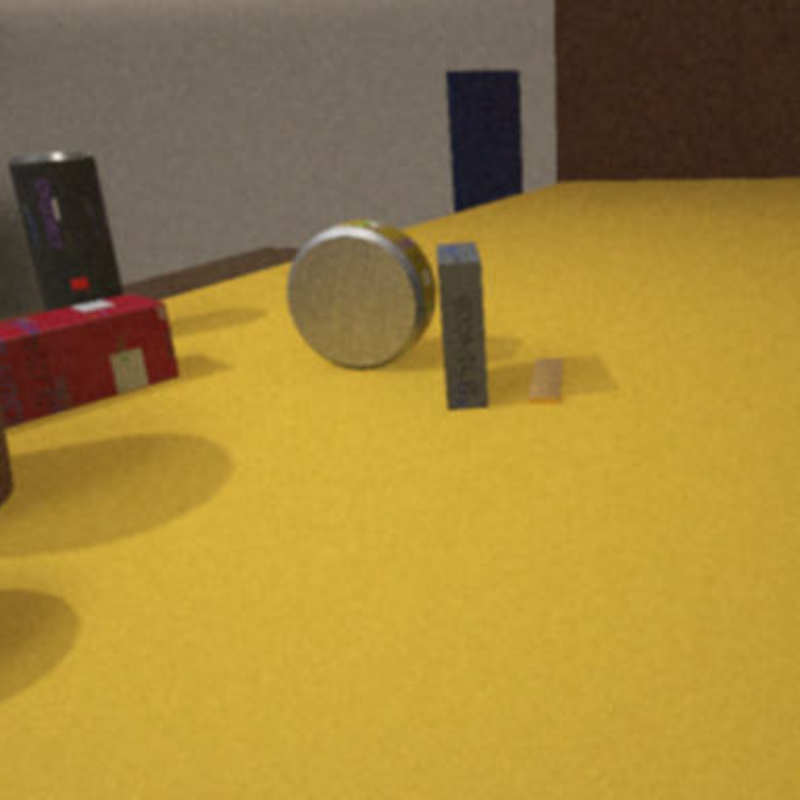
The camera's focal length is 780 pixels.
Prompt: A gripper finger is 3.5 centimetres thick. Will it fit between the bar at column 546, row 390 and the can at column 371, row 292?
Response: Yes.

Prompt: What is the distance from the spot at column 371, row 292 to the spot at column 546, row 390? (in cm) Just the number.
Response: 11.6

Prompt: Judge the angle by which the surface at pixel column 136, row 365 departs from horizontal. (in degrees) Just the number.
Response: 90

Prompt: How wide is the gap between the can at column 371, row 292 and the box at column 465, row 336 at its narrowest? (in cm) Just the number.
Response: 1.3

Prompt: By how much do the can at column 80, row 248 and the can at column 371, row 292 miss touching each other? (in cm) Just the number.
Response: 15.3

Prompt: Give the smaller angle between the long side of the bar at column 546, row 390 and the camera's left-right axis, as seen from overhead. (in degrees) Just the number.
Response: 77

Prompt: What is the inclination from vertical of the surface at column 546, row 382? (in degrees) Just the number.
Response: 90

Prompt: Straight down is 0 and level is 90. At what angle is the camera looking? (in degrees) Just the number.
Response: 70

